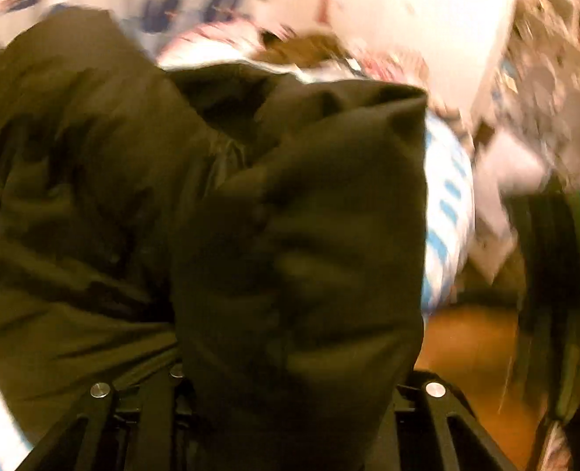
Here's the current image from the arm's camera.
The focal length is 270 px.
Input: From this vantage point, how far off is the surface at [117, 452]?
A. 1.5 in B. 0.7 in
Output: A.
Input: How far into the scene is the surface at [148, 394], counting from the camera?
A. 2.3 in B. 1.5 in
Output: A.
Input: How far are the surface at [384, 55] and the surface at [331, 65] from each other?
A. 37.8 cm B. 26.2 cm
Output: A.
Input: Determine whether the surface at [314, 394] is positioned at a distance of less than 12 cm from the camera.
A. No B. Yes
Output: B.
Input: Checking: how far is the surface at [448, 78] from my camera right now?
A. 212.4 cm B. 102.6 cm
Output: B.
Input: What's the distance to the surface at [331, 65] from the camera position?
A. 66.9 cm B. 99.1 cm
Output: B.
